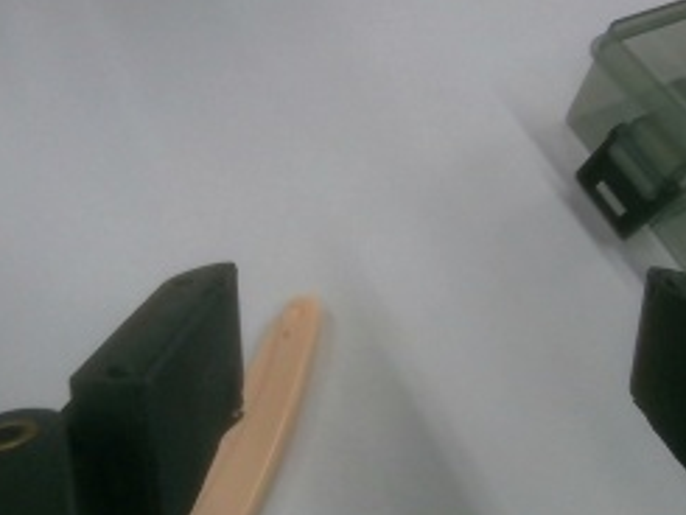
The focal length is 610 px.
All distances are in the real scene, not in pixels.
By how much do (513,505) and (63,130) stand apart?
174mm

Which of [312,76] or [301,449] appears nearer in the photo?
[301,449]

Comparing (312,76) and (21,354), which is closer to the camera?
(21,354)

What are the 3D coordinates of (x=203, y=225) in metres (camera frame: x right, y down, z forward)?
(-0.041, -0.010, 0.185)

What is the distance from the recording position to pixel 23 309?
170 millimetres

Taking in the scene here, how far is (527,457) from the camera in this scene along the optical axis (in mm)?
156

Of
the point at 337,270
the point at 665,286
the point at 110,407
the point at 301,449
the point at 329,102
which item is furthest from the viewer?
the point at 329,102

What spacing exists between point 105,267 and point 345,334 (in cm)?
7.1

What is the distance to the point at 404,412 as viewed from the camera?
160 mm

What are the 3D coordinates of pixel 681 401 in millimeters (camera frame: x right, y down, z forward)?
(49, 21, 84)

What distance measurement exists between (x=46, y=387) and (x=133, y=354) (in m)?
0.104

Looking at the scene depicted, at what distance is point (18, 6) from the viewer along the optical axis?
223 mm

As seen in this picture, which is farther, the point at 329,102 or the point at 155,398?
the point at 329,102

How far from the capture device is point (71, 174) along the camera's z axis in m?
0.191

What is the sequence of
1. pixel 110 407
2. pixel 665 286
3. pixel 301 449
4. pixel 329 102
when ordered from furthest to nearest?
pixel 329 102 > pixel 301 449 > pixel 665 286 > pixel 110 407

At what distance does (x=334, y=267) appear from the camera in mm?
180

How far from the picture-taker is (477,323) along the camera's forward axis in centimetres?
17.4

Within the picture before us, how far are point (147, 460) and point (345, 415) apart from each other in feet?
0.314

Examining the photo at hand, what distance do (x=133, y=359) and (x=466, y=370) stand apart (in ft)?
0.372

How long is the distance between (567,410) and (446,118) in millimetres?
105

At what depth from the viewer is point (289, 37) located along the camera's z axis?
8.81 inches

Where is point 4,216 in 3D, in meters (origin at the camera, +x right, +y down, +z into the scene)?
(-0.098, -0.012, 0.183)

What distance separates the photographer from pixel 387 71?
21.9 centimetres
